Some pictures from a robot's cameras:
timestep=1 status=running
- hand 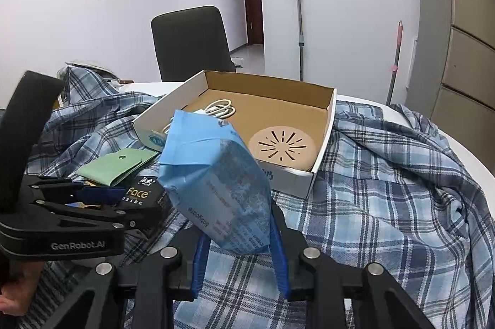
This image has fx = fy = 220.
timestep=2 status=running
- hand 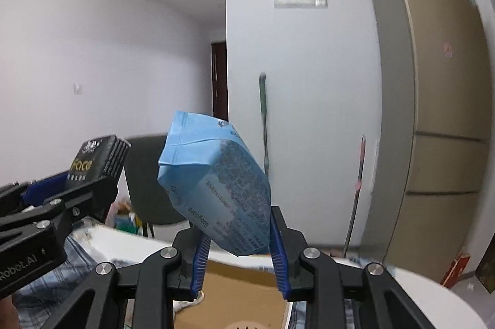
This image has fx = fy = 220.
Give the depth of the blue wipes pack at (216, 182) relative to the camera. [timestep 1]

~7.9 cm

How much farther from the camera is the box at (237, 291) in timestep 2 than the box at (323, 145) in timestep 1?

12.9 cm

